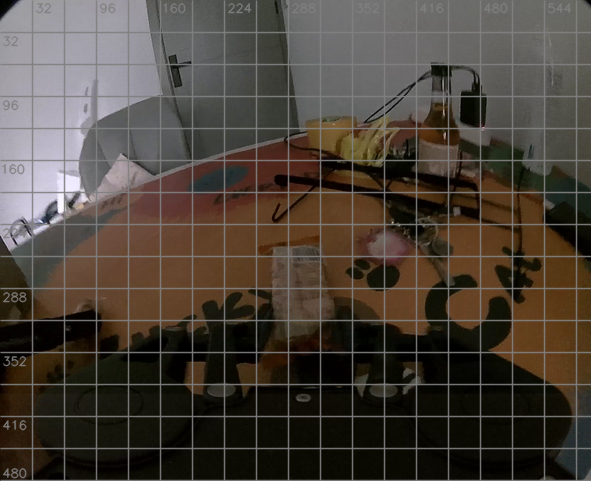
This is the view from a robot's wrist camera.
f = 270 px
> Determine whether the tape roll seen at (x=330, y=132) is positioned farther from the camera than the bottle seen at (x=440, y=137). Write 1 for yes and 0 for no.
1
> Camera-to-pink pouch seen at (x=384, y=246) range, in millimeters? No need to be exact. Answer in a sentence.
The distance between the lens and the pink pouch seen at (x=384, y=246) is 224 mm.
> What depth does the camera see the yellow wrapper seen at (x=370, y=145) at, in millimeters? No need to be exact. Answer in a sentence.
In this image, the depth of the yellow wrapper seen at (x=370, y=145) is roughly 327 mm.
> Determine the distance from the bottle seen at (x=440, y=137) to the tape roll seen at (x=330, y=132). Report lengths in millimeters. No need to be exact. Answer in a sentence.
Taking depth into account, the bottle seen at (x=440, y=137) and the tape roll seen at (x=330, y=132) are 164 mm apart.
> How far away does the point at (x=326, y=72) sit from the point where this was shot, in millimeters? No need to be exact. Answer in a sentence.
From the look of it, the point at (x=326, y=72) is 1186 mm from the camera.
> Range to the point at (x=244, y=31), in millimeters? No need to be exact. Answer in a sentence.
The z-distance from the camera to the point at (x=244, y=31) is 1408 mm.
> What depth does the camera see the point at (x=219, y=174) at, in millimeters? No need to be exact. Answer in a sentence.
The estimated depth of the point at (x=219, y=174) from the camera is 414 mm.
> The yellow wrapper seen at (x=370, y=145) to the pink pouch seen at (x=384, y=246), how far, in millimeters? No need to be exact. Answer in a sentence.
Taking depth into account, the yellow wrapper seen at (x=370, y=145) and the pink pouch seen at (x=384, y=246) are 164 mm apart.
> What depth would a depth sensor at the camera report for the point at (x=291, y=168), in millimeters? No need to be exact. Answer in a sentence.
The point at (x=291, y=168) appears at a camera distance of 387 mm.
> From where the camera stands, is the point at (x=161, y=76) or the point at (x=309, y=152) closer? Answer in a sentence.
Of the two, the point at (x=161, y=76) and the point at (x=309, y=152), the one nearest the camera is the point at (x=309, y=152).
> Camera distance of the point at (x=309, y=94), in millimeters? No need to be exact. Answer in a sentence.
The distance between the lens and the point at (x=309, y=94) is 1516 mm.
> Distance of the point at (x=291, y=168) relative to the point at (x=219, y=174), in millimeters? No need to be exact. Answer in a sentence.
The point at (x=219, y=174) and the point at (x=291, y=168) are 119 mm apart.
